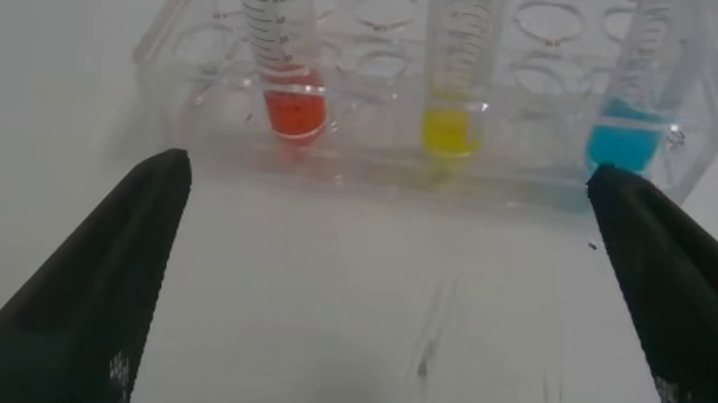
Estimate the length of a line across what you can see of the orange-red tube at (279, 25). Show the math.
True size ≈ 2.6 cm
Edges: (248, 29), (314, 22)
Size in the image = √((314 − 248)² + (29 − 22)²) = 66 px
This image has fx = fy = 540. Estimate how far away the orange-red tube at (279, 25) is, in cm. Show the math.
Distance = focal length × true size / size in the image = 540 × 2.6 / 66 = 21.3 cm
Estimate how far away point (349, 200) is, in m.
0.272
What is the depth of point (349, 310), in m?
0.237
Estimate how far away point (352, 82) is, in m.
0.247
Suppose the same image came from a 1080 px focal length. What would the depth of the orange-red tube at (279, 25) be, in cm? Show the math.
Distance = focal length × true size / size in the image = 1080 × 2.6 / 66 = 42.5 cm
